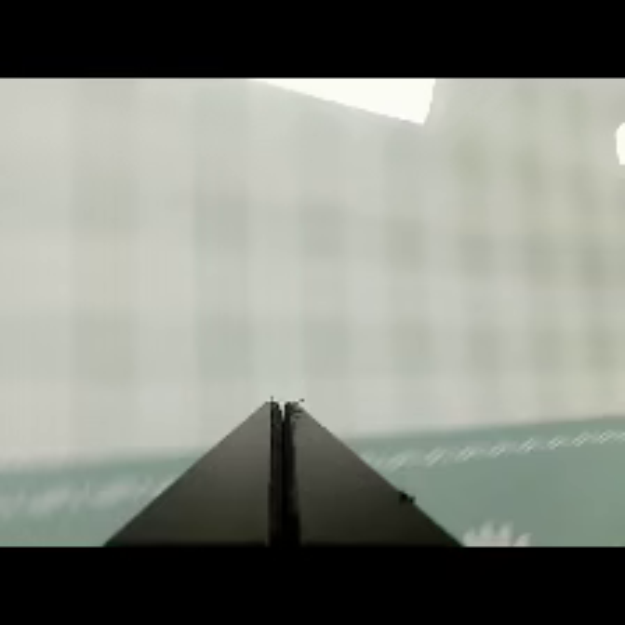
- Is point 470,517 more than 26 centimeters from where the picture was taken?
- Yes
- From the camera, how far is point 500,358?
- 55.7 centimeters
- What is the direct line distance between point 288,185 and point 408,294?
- 12.6 centimeters
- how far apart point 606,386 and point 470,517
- 21.1 centimeters
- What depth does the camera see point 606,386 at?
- 62.2 centimeters
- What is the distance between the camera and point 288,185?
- 47.0 centimeters
